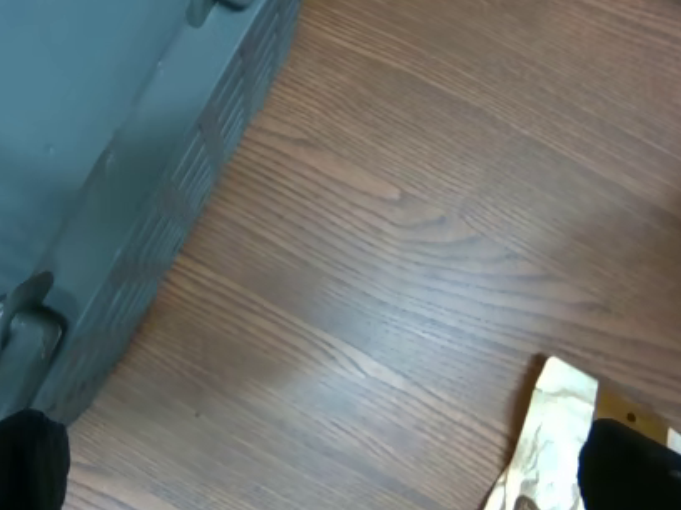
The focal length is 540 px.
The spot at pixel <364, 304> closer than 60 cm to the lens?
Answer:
Yep
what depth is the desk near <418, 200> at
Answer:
Approximately 42.1 cm.
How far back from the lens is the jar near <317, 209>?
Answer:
This image doesn't seem to have a jar in it.
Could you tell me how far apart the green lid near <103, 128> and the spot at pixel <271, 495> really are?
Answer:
I'd need a view that shows the green lid, and this one doesn't.
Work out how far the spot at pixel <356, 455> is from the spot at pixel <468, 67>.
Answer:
~31.3 cm
